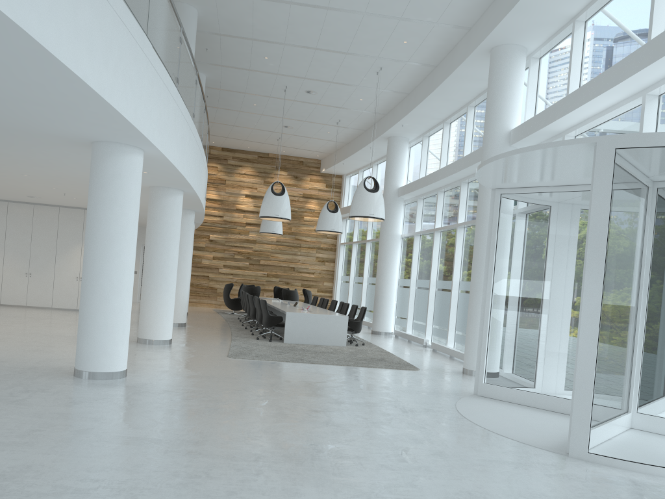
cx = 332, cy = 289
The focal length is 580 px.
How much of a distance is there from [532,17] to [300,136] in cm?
1245

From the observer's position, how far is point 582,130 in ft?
29.5

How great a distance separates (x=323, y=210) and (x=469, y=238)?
6054 mm

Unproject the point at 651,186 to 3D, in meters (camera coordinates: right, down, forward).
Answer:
(3.00, -0.97, 5.42)

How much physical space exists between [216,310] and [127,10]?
1697cm

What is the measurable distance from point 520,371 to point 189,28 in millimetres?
8914

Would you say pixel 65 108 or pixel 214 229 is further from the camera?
pixel 214 229

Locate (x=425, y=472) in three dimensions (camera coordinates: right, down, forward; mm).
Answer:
(780, 1544, 4853)

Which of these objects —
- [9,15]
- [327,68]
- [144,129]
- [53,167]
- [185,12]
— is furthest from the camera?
[327,68]

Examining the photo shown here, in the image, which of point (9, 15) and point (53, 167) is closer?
point (9, 15)

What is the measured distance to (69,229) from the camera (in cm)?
1716

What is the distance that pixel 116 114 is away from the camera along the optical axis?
608 centimetres

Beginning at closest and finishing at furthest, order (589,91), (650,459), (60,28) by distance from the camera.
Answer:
(60,28) < (650,459) < (589,91)

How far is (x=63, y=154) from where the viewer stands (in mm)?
8651

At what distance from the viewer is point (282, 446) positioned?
5274mm

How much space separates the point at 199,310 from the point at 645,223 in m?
18.2

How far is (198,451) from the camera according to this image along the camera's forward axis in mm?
4917

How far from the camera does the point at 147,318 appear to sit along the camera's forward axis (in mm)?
11290

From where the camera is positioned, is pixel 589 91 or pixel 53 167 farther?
pixel 53 167

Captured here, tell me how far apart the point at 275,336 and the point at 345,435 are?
9056 mm

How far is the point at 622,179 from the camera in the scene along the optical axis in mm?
5551

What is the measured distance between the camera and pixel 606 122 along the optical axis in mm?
8444

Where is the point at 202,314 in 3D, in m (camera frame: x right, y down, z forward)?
(-4.51, 0.88, 19.95)
